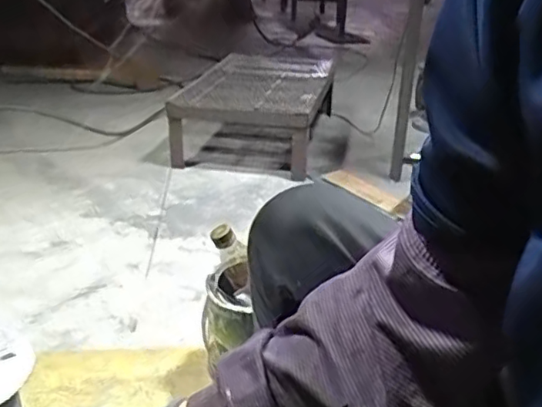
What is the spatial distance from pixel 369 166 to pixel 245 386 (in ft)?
4.210

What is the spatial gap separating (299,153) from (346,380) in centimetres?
126.7

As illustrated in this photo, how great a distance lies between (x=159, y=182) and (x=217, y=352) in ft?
2.321

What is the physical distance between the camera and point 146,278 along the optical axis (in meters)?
1.140

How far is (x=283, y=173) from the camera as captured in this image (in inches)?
62.09

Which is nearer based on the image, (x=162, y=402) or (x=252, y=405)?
(x=252, y=405)

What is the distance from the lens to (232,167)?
5.206 ft

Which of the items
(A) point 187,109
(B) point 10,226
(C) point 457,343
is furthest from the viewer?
(A) point 187,109

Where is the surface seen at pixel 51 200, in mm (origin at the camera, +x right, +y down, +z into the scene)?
(-499, -6, 1369)

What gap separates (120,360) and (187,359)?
0.102m

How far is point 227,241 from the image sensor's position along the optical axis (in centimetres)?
84.6

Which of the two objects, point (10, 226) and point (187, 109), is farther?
point (187, 109)

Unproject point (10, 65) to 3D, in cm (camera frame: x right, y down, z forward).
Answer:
(-77.0, -40.6, 177.6)

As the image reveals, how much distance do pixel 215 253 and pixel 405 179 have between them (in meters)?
0.567

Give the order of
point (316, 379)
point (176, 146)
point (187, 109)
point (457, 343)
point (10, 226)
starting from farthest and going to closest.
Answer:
point (176, 146) > point (187, 109) > point (10, 226) > point (316, 379) > point (457, 343)

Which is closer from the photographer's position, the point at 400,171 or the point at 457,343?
the point at 457,343

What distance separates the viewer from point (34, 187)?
55.86 inches

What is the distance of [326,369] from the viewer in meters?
0.373

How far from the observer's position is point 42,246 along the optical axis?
120.9 cm

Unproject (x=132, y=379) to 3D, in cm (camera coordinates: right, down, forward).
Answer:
(-20.3, 25.7, 87.7)

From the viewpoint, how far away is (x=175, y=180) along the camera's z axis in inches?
59.27

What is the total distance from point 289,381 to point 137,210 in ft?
3.349

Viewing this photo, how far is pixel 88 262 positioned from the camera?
3.811ft
